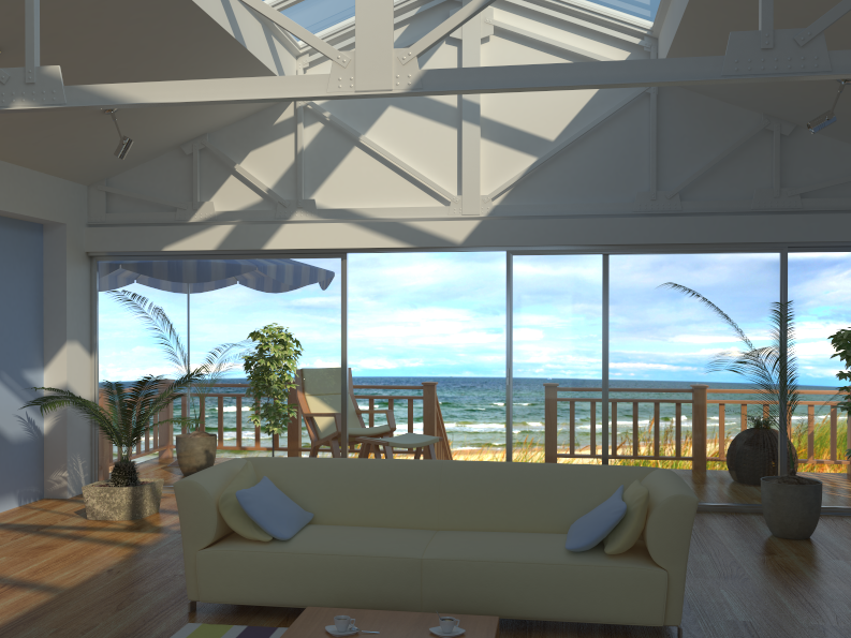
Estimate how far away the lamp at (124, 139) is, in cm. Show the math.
Endpoints: (111, 108), (124, 158)
Physical size ≈ 35.9 cm
Apparent size = sqrt((124 - 111)^2 + (158 - 108)^2) = 52 px
Focal length ≈ 950 px
Depth = focal length * physical size / apparent size = 950 * 35.9 / 52 = 655.9 cm
